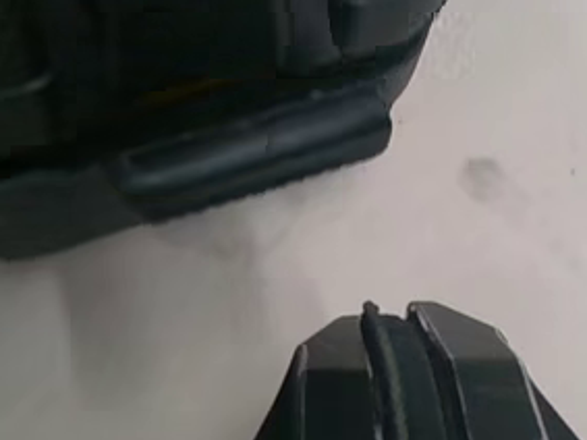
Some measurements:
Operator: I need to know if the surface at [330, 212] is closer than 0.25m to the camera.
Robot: Yes.
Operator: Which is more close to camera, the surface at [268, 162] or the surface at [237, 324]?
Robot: That's the surface at [268, 162].
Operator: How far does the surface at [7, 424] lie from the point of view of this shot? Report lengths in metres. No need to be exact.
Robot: The surface at [7, 424] sits about 0.11m away.
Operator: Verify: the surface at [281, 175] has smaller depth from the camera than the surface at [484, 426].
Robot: No.
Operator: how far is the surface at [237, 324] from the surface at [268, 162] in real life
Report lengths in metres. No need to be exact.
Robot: Somewhere around 0.03m.
